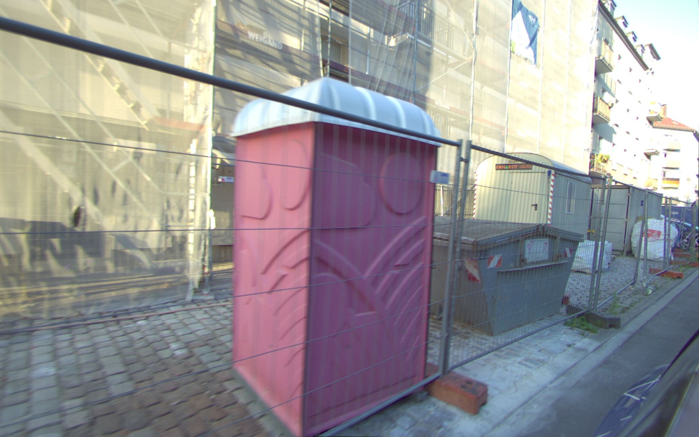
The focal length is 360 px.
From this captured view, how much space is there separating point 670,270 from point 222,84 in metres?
11.7

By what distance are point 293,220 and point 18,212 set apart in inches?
265

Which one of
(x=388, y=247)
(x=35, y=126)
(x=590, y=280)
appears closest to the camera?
(x=388, y=247)

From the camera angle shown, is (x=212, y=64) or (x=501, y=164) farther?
(x=501, y=164)

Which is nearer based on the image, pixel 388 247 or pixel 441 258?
pixel 441 258

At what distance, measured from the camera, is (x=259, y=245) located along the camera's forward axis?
2707mm

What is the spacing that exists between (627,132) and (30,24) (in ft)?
129

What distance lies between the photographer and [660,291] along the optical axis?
7146 millimetres

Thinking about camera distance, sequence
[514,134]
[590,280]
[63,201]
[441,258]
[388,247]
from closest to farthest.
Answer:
1. [441,258]
2. [388,247]
3. [590,280]
4. [63,201]
5. [514,134]

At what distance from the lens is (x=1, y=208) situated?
581cm

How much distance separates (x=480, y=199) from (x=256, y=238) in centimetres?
909

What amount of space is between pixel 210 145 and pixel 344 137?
3.70 ft

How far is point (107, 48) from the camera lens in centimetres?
125

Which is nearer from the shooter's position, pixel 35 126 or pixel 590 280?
pixel 35 126

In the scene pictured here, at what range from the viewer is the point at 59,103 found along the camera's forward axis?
20.4 ft

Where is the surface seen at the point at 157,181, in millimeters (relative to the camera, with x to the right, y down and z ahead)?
(-2527, -430, 4862)

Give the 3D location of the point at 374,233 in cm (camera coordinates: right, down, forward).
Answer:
(20, 13, 243)

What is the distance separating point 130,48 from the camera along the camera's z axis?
1.20 m

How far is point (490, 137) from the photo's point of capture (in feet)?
51.9

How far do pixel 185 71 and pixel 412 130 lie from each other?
5.46 feet

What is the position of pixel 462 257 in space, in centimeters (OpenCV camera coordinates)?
(137, 48, 419)

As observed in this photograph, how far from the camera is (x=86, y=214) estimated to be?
440 centimetres

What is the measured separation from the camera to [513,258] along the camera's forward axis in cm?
432
